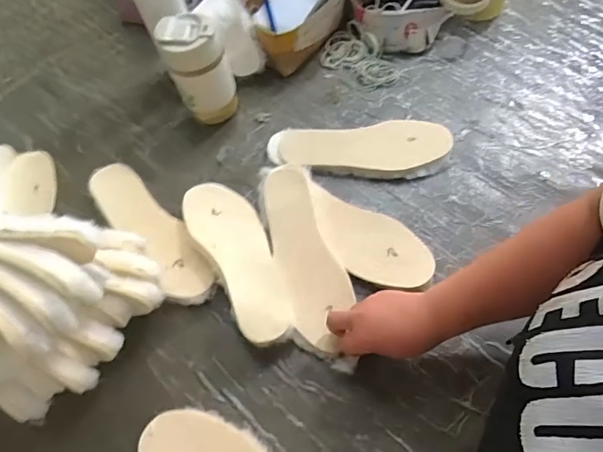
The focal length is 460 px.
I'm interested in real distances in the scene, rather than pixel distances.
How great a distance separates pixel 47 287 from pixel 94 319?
0.132 meters

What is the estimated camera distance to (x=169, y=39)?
24.70 inches

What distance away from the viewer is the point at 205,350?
0.584 m

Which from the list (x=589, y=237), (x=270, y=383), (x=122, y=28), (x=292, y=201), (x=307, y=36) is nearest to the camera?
(x=589, y=237)

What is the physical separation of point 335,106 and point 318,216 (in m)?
0.226

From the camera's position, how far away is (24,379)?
0.494 m

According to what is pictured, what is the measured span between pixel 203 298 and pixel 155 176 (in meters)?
0.218

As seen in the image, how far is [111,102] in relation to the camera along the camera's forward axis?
0.777m

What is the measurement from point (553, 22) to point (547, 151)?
0.905 feet

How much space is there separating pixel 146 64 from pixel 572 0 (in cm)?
75.6

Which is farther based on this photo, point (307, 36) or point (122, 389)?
point (307, 36)

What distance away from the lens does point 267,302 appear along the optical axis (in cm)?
56.3

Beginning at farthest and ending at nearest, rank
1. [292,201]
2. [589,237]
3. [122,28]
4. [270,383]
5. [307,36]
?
[122,28] > [307,36] > [292,201] > [270,383] > [589,237]

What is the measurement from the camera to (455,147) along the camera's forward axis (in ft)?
2.211

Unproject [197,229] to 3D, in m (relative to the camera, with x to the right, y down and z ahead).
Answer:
(-0.135, 0.004, 0.618)

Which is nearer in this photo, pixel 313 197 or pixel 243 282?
pixel 243 282

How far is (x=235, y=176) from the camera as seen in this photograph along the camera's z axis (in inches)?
27.40

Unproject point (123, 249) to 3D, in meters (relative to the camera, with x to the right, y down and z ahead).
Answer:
(-0.207, 0.028, 0.560)

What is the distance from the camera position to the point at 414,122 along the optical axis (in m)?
0.686

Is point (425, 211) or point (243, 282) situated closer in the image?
point (243, 282)

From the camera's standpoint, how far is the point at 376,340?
1.583ft

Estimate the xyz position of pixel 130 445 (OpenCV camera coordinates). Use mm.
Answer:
(-191, 249, 539)

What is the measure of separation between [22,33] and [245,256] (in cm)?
63.0
